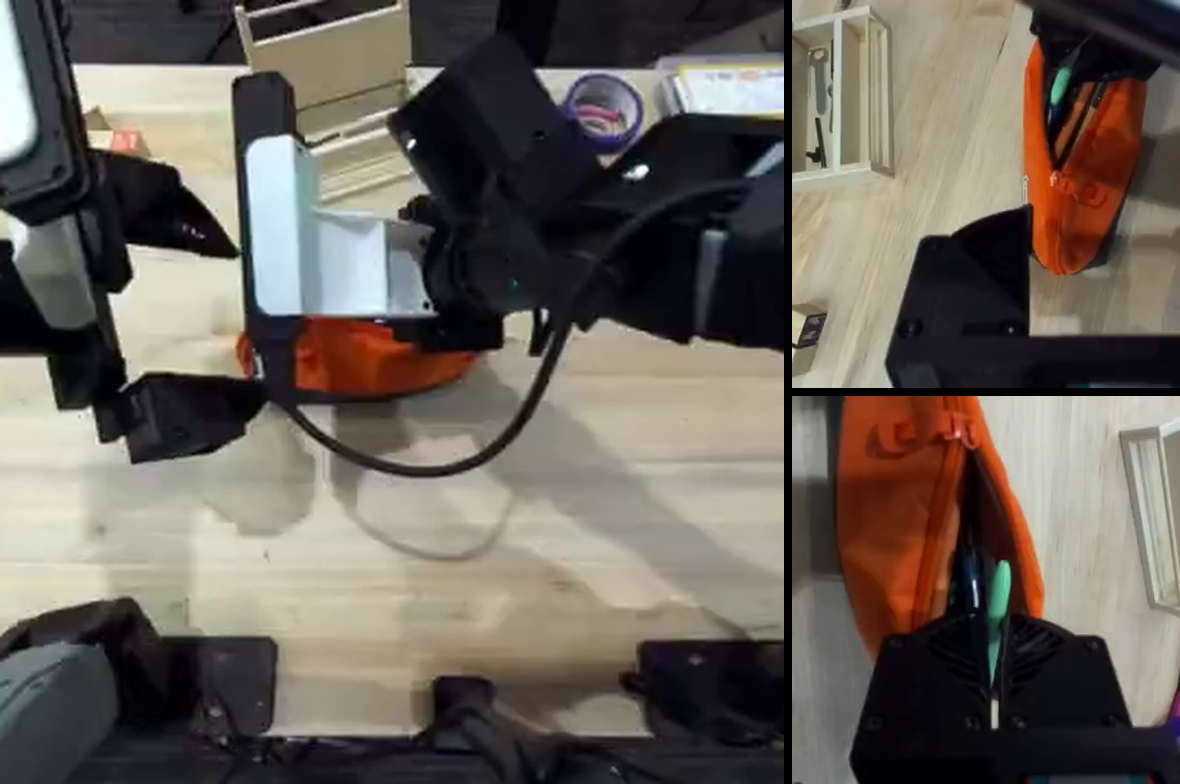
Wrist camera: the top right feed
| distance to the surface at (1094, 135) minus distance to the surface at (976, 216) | -10.9 cm |
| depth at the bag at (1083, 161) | 30.0 cm |
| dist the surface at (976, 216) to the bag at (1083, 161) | 14.7 cm |
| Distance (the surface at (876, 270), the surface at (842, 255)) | 4.5 cm |
